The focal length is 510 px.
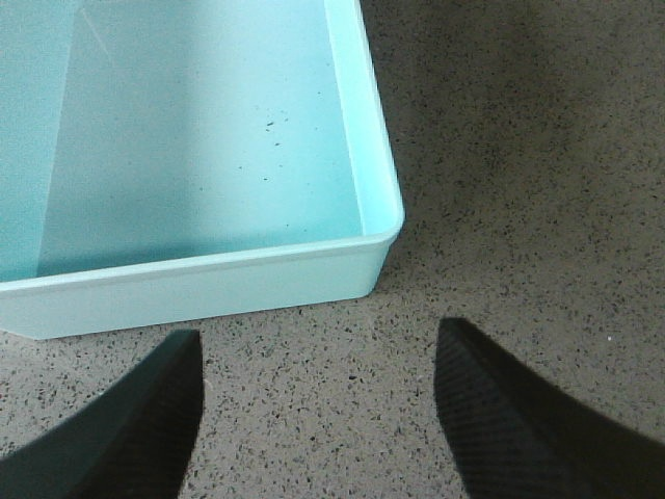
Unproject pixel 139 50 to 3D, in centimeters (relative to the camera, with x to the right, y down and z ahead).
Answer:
(-15.8, -14.3, 41.8)

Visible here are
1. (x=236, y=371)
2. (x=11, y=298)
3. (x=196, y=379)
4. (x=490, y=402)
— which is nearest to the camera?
(x=490, y=402)

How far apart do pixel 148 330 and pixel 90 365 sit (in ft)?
0.123

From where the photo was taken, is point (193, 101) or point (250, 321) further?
point (193, 101)

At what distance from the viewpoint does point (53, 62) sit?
39.6cm

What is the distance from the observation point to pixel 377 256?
24.3 centimetres

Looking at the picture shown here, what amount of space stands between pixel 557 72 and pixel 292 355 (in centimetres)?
28.7

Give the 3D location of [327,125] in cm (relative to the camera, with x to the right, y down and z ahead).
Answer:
(-0.4, -7.5, 37.5)

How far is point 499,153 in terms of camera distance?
36.1cm

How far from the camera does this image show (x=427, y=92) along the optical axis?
1.275ft

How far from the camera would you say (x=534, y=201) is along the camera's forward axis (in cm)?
34.3

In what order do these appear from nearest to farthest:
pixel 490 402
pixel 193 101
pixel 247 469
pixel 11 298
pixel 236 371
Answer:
pixel 490 402 < pixel 11 298 < pixel 247 469 < pixel 236 371 < pixel 193 101

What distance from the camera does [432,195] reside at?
34.9 cm

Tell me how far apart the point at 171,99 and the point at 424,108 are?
0.632 ft

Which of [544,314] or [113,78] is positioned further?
[113,78]

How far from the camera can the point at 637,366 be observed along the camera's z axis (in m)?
0.293

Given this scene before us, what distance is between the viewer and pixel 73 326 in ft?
0.964

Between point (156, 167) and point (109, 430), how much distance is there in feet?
1.022

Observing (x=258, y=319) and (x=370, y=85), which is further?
(x=258, y=319)

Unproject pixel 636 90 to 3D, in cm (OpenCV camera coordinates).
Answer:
(22.3, -10.0, 37.8)

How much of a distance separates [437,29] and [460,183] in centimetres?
14.5

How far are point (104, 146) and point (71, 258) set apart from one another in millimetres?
89

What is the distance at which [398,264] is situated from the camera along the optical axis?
327 millimetres
